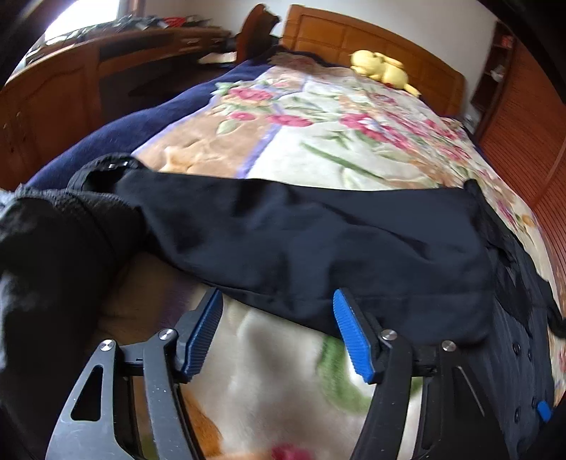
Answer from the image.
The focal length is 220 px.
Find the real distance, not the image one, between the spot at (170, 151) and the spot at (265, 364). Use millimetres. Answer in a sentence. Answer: Between the spot at (170, 151) and the spot at (265, 364), the distance is 240 millimetres.
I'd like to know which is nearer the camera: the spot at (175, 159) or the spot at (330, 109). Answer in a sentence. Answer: Looking at the spot at (175, 159) and the spot at (330, 109), the camera sits closer to the spot at (175, 159).
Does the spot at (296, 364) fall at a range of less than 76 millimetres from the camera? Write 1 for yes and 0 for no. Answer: 0
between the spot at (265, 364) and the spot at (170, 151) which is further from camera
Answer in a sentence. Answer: For the spot at (265, 364) versus the spot at (170, 151), the deeper object is the spot at (170, 151).
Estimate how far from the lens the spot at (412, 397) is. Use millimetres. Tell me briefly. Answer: The scene depth at the spot at (412, 397) is 99 millimetres.
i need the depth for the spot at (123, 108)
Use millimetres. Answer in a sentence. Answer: The photo places the spot at (123, 108) at a depth of 676 millimetres.
